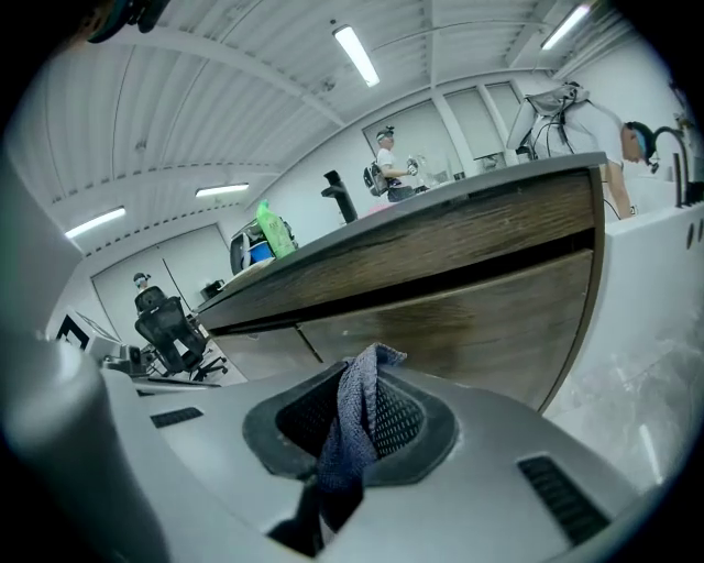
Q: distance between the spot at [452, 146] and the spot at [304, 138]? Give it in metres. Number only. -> 3.01
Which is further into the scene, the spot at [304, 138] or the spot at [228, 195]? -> spot at [228, 195]
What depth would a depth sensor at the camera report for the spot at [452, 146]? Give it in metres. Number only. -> 2.43
